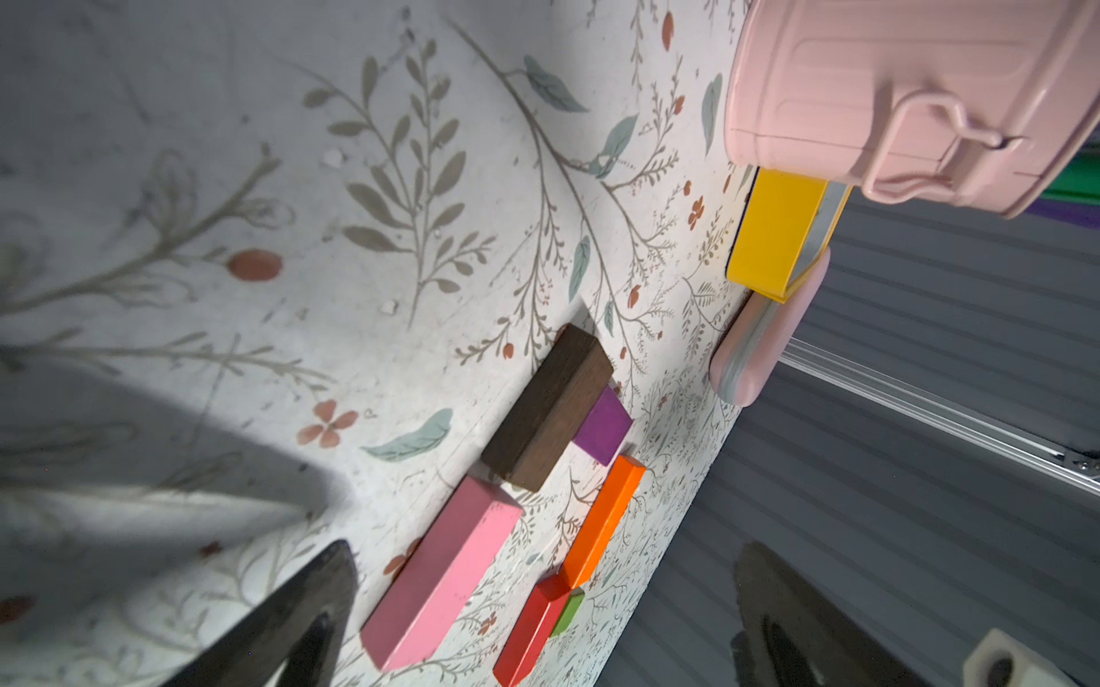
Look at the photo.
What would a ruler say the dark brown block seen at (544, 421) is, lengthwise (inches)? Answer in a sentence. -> It measures roughly 2.3 inches.
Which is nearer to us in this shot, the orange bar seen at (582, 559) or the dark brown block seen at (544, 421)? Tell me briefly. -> Closer: the dark brown block
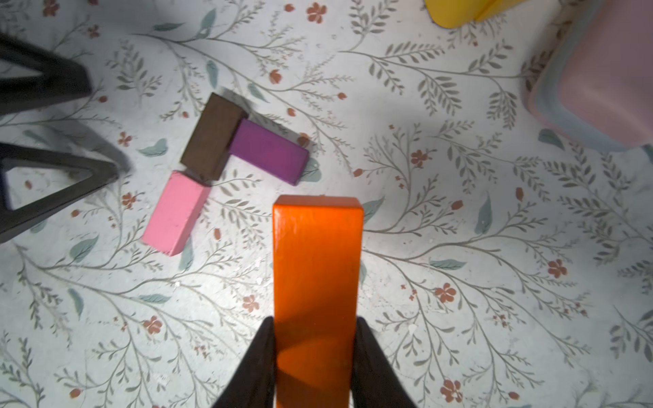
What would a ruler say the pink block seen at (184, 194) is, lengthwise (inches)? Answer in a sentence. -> It measures roughly 2.3 inches.
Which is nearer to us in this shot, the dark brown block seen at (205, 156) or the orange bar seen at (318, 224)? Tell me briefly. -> Closer: the orange bar
